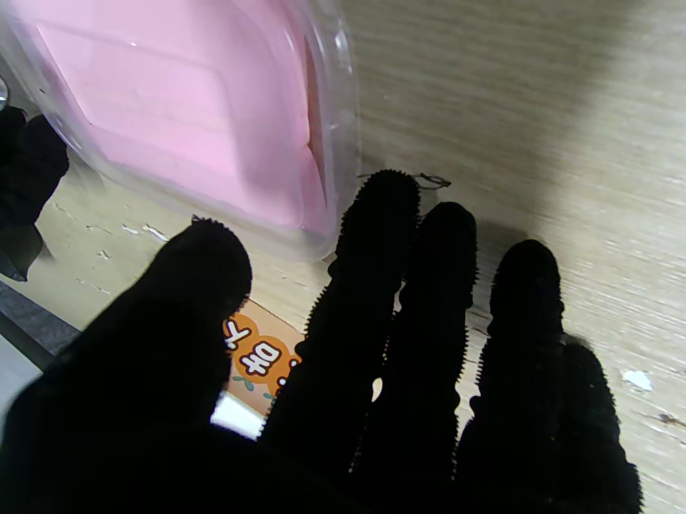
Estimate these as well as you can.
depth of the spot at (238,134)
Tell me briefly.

About 5.2 inches from the camera.

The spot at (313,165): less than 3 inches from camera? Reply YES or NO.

NO.

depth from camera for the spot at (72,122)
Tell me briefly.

7.2 inches or so.

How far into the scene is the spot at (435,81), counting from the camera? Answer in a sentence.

That's 3.5 inches.

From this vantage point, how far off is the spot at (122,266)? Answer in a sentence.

I'd estimate 10.9 inches.

